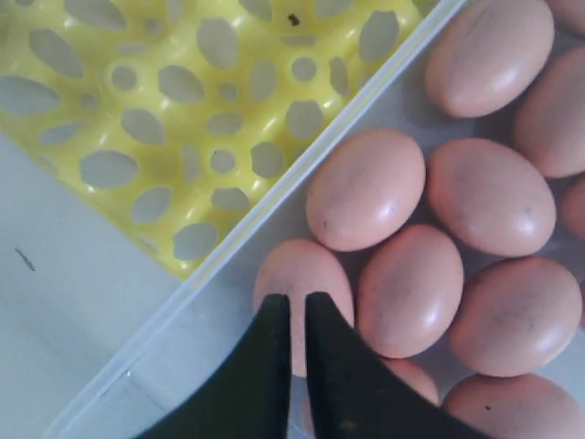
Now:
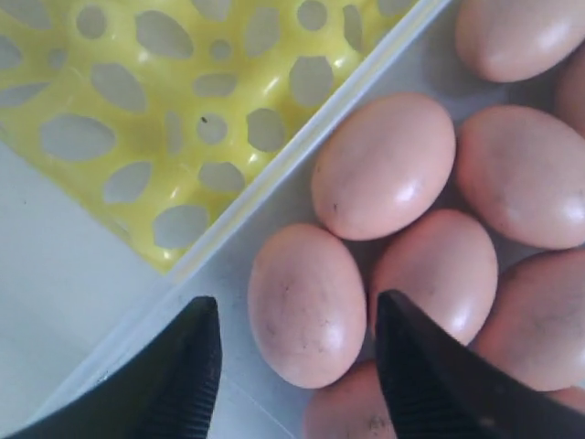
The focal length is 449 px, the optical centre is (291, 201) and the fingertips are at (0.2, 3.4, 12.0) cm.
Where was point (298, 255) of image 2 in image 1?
[295, 265]
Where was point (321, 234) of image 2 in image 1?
[314, 247]
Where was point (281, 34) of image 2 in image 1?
[278, 84]
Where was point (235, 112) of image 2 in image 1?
[241, 147]
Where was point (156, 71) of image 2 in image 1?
[175, 114]
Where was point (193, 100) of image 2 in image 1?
[205, 136]
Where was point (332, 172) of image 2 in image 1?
[322, 195]
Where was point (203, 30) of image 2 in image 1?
[212, 76]
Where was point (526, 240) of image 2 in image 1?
[488, 250]
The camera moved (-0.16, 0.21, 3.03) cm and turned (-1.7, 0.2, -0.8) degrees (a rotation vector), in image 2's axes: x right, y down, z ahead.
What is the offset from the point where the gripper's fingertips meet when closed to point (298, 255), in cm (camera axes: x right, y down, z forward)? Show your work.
Same point in image 1: (295, 265)
Lens distortion: small
Corrected for the turn = (295, 265) rotated by (1.7, -0.2, 0.8) degrees = (293, 251)
Shift in x = 293 - 298 = -5 px, too small to triangulate
Depth by eye ≈ 15.2 cm
Right of the camera = (x - centre x) × depth / focal length = (298 - 291) × 15.2 / 449 = 0.2 cm
Down from the camera = (y - centre y) × depth / focal length = (255 - 201) × 15.2 / 449 = 1.8 cm
Offset = (right, down, depth) - fingertips = (0.2, 1.8, 15.2) - (0.2, 3.4, 12.0) = (0.0, -1.6, 3.2) cm
If I closed now, would that point be between the fingertips? no
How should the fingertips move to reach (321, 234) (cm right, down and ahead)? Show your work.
Same point in image 1: (314, 247)
Lens distortion: small
Corrected for the turn = (314, 247) rotated by (1.7, -0.2, 0.8) degrees = (312, 234)
Shift in x = 312 - 321 = -9 px, too small to triangulate
Depth by eye ≈ 15.6 cm
Right of the camera = (x - centre x) × depth / focal length = (321 - 291) × 15.6 / 449 = 1.0 cm
Down from the camera = (y - centre y) × depth / focal length = (234 - 201) × 15.6 / 449 = 1.1 cm
Offset = (right, down, depth) - fingertips = (1.0, 1.1, 15.6) - (0.2, 3.4, 12.0) = (0.8, -2.3, 3.6) cm
If I closed now, would that point be between the fingertips? no
